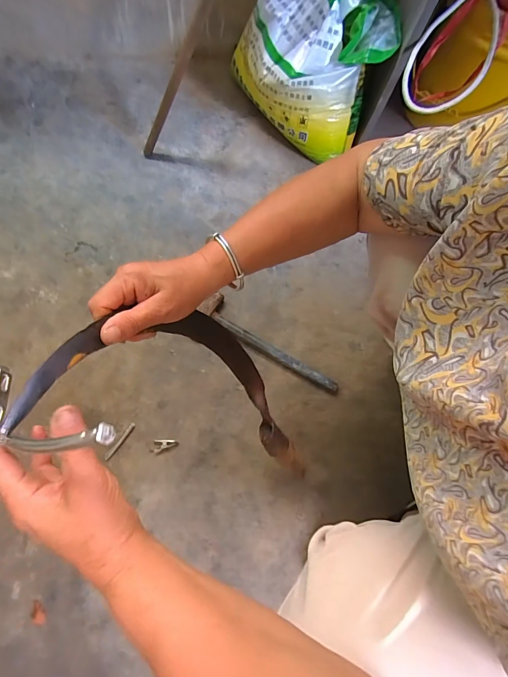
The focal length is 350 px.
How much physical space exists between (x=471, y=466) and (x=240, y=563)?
0.499m

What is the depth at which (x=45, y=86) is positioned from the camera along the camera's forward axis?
0.791 m

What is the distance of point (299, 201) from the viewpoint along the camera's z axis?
1.121ft

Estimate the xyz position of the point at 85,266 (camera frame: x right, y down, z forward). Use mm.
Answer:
(-369, -159, 715)

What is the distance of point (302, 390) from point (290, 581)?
12.29 inches

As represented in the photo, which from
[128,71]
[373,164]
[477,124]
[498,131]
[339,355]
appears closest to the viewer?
[498,131]

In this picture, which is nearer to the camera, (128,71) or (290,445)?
(290,445)

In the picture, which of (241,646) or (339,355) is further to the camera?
(339,355)

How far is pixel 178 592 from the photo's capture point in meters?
0.245

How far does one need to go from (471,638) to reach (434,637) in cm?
3.1

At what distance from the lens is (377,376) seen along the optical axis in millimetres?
713

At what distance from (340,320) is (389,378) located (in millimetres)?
143

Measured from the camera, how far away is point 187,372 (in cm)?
67.5

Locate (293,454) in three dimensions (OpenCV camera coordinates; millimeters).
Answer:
(45, 138, 447)

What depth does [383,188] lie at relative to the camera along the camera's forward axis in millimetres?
316

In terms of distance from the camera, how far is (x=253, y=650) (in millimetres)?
239

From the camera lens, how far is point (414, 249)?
363 millimetres

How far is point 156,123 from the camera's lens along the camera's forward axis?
0.712m

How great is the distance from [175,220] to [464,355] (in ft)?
2.163

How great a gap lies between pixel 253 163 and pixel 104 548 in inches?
31.29

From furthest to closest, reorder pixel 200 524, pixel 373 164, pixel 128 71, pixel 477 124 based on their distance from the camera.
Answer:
pixel 128 71 > pixel 200 524 > pixel 373 164 > pixel 477 124

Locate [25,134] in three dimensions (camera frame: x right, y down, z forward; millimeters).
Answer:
(-577, -515, 776)

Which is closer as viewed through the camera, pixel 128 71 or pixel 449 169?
pixel 449 169
